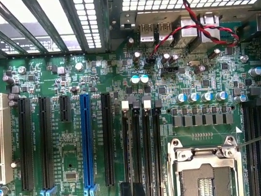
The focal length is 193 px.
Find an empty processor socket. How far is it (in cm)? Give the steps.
Location: (204, 184)
Edge pixels: (168, 184), (243, 180)
Size in pixels = sqrt((243 - 168)^2 + (184 - 180)^2) = 75 px
Actual size ≈ 7.7 cm
Distance from the camera = focal length * actual size / size in pixels = 193 * 7.7 / 75 = 19.8 cm
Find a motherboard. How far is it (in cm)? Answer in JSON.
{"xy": [73, 157], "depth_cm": 19.2}
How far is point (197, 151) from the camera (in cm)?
19.1
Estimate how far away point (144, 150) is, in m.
0.19
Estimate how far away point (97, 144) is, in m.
0.19
